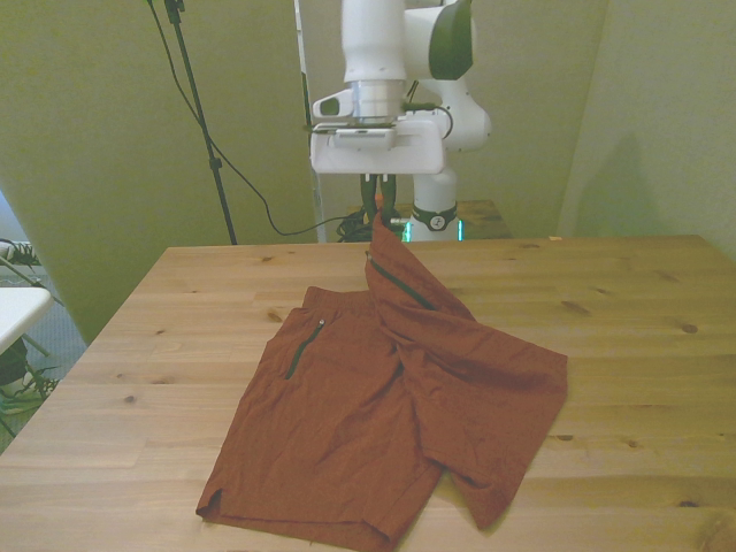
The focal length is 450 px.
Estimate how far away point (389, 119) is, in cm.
62.1
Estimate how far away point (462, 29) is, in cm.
61.4
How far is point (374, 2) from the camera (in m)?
0.554
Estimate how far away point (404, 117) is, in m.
0.617
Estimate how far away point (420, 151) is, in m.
0.624
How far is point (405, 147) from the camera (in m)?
0.628
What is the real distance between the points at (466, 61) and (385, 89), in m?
0.141
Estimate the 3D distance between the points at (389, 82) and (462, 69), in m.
0.135
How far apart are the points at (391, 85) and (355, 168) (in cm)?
12.5
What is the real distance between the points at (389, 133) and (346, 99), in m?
0.074
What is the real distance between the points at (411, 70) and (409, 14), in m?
0.073
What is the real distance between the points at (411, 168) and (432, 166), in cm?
3.1
